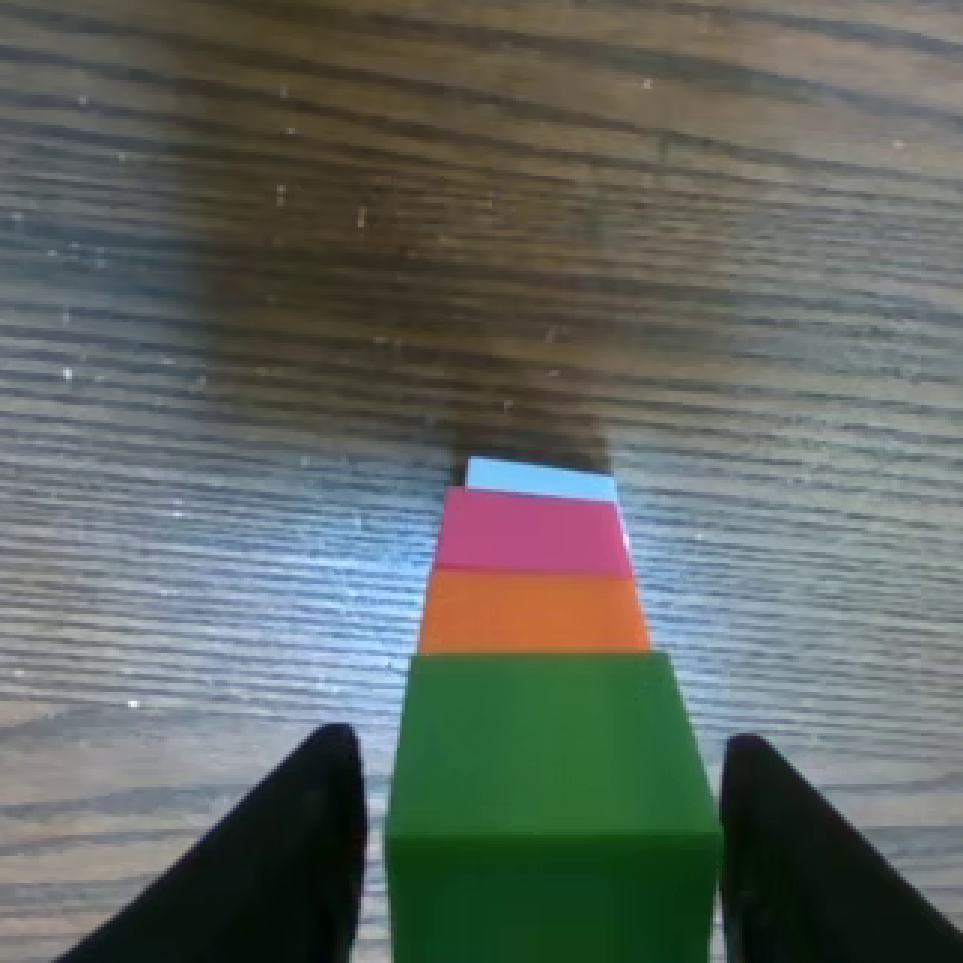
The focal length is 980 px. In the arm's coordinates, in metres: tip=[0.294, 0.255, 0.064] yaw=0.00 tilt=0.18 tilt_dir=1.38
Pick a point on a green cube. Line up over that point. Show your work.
Green cube: at (550, 812)
Going straight down, the gripper lands at: (538, 783)
Offset right in the image ≈ 0.000 m
Offset up in the image ≈ 0.010 m (as if seen from straight overhead; perspective puts the point's pixel below the landing spot)
Image right, in the arm's axes = (cos(yaw), sin(yaw)) = (cos(0.00), sin(0.00)) = (1.000, 0.000)
Image up, in the arm's axes = (-sin(yaw), cos(yaw)) = (0.000, 1.000)
Move = offset right × image right + offset up × image up = 0.000 × (1.000, 0.000) + 0.010 × (0.000, 1.000) = (0.000, 0.010) m
New position = tip + move = (0.294, 0.255) + (0.000, 0.010) = (0.294, 0.265) m
Distance to move = √(0.000² + 0.010²) = 0.010 m
Lined up before the move (within 0.02 m)? 0.010 < 0.02, so yes
